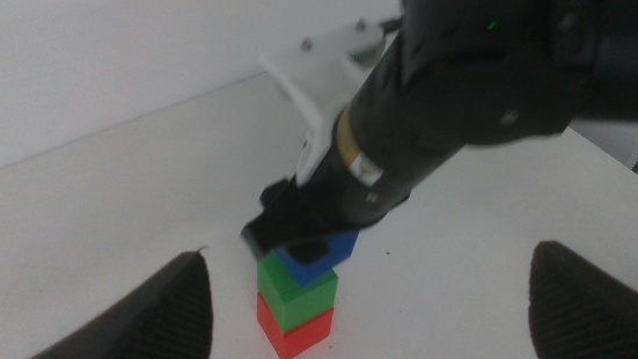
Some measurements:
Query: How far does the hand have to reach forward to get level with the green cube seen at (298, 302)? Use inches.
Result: Close to 9.4 inches.
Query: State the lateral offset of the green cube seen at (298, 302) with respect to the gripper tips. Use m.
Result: Looks like 0.048 metres left.
